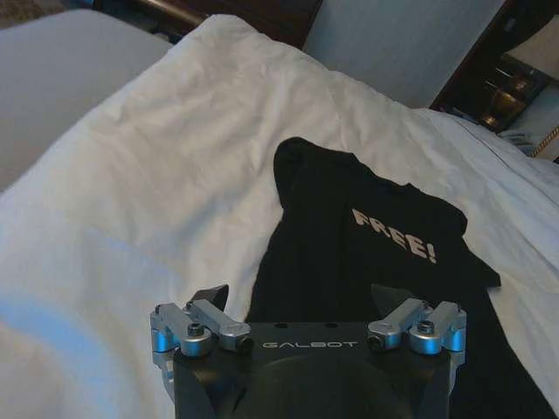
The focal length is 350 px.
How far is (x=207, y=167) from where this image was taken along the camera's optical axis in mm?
530

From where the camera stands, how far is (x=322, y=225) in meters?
0.51

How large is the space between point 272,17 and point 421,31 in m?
1.49

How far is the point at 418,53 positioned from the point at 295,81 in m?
2.86

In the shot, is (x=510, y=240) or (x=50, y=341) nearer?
(x=50, y=341)

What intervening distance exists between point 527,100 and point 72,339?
308.2 centimetres

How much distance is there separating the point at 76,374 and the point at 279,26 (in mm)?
3004

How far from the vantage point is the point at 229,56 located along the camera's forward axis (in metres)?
1.06

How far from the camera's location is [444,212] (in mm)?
718

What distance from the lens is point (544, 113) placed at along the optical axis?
7.557 feet

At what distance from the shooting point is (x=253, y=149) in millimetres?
646

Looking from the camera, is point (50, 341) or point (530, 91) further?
point (530, 91)

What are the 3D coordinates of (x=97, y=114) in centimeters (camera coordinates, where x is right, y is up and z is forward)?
(-26.0, 14.1, 48.6)

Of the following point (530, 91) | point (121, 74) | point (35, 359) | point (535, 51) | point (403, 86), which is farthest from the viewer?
point (403, 86)

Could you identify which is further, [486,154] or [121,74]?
[486,154]

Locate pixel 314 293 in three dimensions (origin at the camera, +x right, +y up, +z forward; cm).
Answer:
(4.0, -9.4, 40.8)

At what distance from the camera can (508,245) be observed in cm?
82.8

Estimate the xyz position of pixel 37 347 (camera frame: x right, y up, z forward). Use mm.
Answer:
(-175, -97, 246)

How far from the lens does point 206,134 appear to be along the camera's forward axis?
1.961 feet

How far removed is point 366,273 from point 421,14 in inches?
137.11

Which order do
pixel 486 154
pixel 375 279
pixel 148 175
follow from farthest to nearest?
pixel 486 154 > pixel 375 279 > pixel 148 175

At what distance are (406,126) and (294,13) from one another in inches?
74.79

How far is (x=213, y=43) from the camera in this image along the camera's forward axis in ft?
3.44
